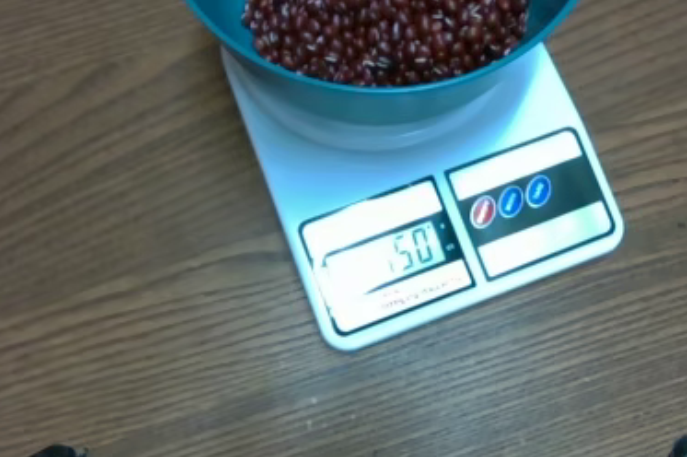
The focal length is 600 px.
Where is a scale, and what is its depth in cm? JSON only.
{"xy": [441, 210], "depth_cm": 28.0}
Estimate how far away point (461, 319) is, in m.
0.29
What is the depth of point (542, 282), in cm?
29.3
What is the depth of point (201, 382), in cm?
28.0
